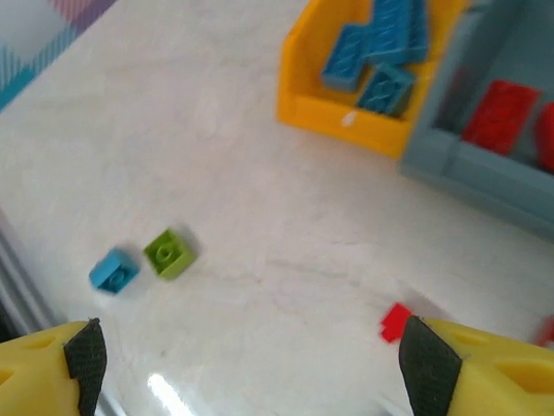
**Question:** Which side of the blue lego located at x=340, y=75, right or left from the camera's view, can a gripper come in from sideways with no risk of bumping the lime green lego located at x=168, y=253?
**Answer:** right

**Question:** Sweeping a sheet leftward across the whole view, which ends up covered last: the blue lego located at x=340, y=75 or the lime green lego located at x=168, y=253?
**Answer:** the lime green lego

